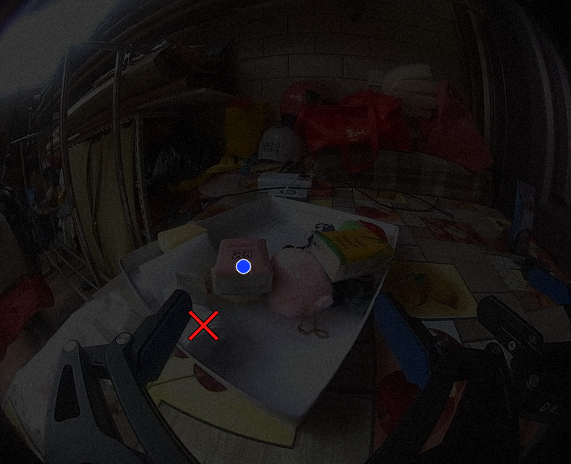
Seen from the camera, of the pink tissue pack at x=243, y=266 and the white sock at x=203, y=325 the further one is the pink tissue pack.
